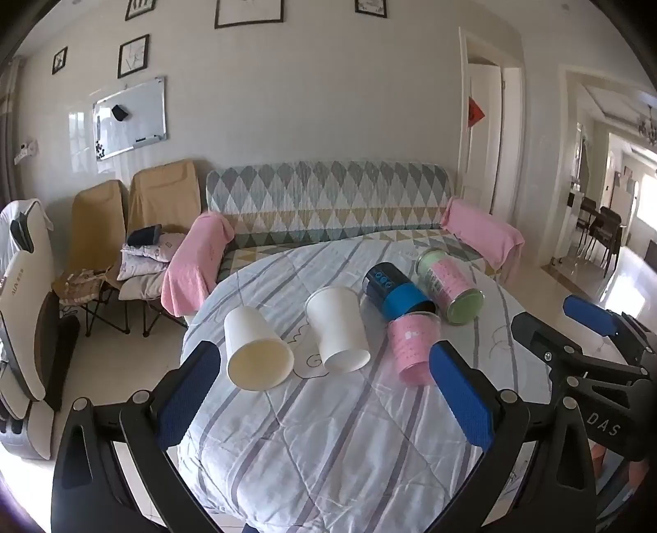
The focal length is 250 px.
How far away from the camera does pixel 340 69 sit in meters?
1.198

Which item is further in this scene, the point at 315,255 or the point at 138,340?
the point at 138,340

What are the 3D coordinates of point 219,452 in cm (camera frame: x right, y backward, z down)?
(-10.1, -18.4, 17.8)

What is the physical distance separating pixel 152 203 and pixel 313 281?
137.5 centimetres

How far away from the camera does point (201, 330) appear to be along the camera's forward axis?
0.332m

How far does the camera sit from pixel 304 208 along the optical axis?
138.3 cm

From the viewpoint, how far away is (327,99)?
128.4 cm

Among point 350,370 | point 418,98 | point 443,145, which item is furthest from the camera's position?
point 443,145

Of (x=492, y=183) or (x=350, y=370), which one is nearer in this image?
(x=350, y=370)

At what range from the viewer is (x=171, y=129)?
115.4 centimetres

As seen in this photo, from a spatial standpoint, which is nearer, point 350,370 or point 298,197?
point 350,370

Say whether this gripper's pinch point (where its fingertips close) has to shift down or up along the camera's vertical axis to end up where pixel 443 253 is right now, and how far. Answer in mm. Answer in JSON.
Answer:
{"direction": "up", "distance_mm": 64}

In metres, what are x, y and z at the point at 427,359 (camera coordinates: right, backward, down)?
(0.106, -0.229, 0.090)

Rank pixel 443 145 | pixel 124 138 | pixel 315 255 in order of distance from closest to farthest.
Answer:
pixel 315 255 → pixel 124 138 → pixel 443 145

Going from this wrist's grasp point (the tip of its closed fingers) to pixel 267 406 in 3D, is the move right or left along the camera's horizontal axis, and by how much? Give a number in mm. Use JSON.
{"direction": "left", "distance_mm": 57}

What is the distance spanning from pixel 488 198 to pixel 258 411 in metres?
2.973

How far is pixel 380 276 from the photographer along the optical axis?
358 millimetres

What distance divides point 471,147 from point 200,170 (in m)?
2.632

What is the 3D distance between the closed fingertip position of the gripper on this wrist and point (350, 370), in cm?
17.0

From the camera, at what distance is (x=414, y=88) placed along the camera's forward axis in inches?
52.35

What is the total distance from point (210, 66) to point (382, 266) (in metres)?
1.557

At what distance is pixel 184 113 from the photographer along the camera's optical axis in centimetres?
112.9

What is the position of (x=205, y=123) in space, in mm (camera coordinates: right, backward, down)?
(-695, -1196, -869)

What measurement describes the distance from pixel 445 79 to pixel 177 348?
98.90 inches

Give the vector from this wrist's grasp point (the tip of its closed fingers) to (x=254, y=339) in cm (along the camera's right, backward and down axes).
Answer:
(-6.4, -9.7, 3.1)

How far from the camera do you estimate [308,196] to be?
1.374m

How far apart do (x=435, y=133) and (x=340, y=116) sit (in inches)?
29.17
